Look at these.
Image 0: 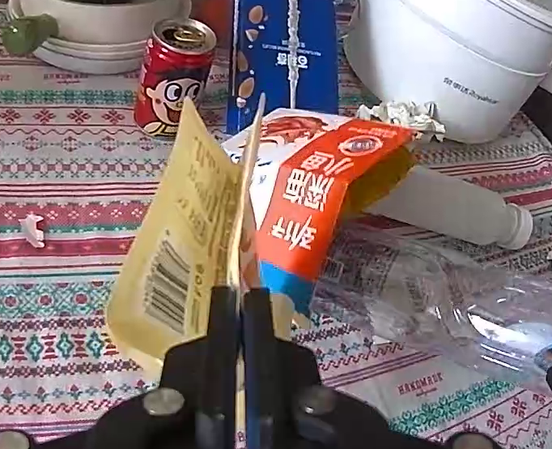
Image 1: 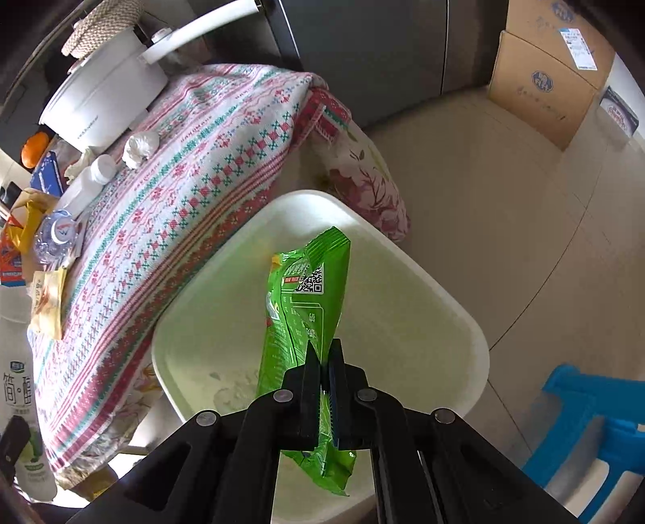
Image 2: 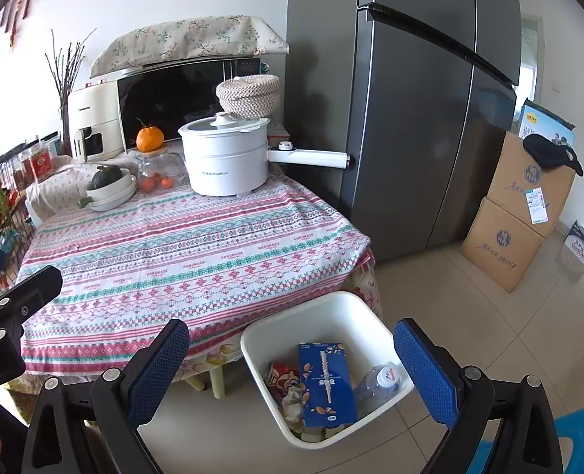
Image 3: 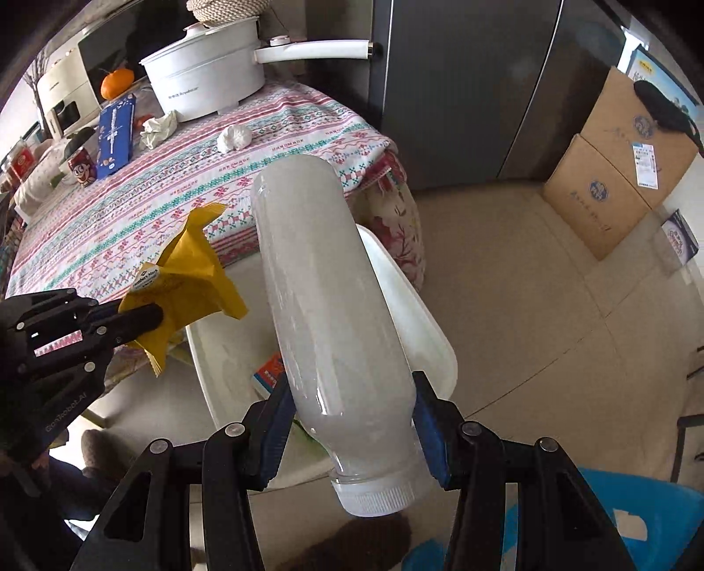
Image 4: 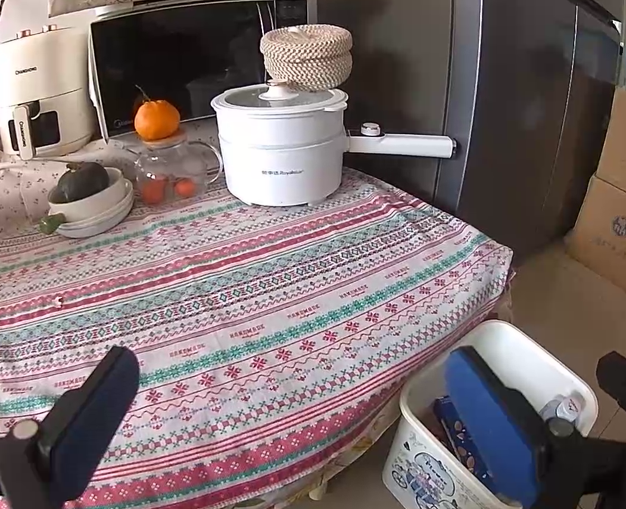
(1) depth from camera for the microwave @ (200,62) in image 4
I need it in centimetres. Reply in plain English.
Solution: The z-distance from the camera to the microwave @ (200,62) in image 4 is 61.4 cm.
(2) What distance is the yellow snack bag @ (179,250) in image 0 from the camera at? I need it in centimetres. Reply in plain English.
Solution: The camera's distance to the yellow snack bag @ (179,250) in image 0 comes out to 14.2 cm.
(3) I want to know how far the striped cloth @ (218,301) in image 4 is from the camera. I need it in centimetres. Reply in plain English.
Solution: The distance between the lens and the striped cloth @ (218,301) in image 4 is 43.5 cm.
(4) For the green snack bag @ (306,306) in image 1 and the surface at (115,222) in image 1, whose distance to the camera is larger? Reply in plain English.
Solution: As for the green snack bag @ (306,306) in image 1 and the surface at (115,222) in image 1, the farther away is the surface at (115,222) in image 1.
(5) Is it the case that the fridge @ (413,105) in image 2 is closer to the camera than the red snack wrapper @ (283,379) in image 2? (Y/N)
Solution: N
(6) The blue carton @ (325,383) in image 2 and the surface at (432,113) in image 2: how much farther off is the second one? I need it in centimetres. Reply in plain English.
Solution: The camera's distance to the surface at (432,113) in image 2 is greater than its distance to the blue carton @ (325,383) in image 2 by 17.3 cm.
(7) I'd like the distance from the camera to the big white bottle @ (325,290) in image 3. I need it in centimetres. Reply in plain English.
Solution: The big white bottle @ (325,290) in image 3 is at a depth of 9.6 cm.
